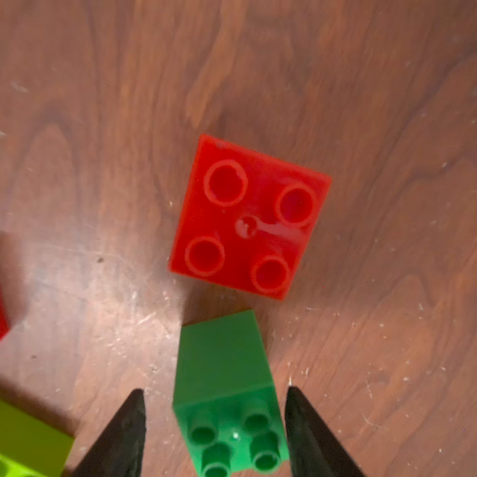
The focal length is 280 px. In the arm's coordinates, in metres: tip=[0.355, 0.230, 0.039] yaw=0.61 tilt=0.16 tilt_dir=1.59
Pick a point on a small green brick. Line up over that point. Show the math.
Small green brick: pixel (221, 355)
Where the gripper would land: (219, 405)
Error right in the picture ≈ 0.001 m
Error up in the picture ≈ 0.014 m
Picture right, in the arm's axes = (cos(yaw), sin(yaw)) = (cos(0.61), sin(0.61)) = (0.820, 0.573)
Picture up, in the arm's axes = (-sin(yaw), cos(yaw)) = (-0.573, 0.820)
Move = error right × picture right + error up × picture up = 0.001 × (0.820, 0.573) + 0.014 × (-0.573, 0.820) = (-0.007, 0.012) m
Goal = tip + move = (0.355, 0.230) + (-0.007, 0.012) = (0.348, 0.242) m
Length of the move = √((-0.007)² + 0.012²) = 0.014 m
Lined up to begin with (within 0.02 m)? 0.014 < 0.02, so yes
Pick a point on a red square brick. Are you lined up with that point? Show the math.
Red square brick: pixel (248, 217)
Where the gripper would land: (219, 405)
Error right in the picture ≈ 0.006 m
Error up in the picture ≈ 0.063 m
Picture right, in the arm's axes = (cos(yaw), sin(yaw)) = (cos(0.61), sin(0.61)) = (0.820, 0.573)
Picture up, in the arm's axes = (-sin(yaw), cos(yaw)) = (-0.573, 0.820)
Move = error right × picture right + error up × picture up = 0.006 × (0.820, 0.573) + 0.063 × (-0.573, 0.820) = (-0.031, 0.055) m
Goal = tip + move = (0.355, 0.230) + (-0.031, 0.055) = (0.324, 0.285) m
Length of the move = √((-0.031)² + 0.055²) = 0.063 m
Lined up (within 0.02 m)? 0.063 ≥ 0.02, so no
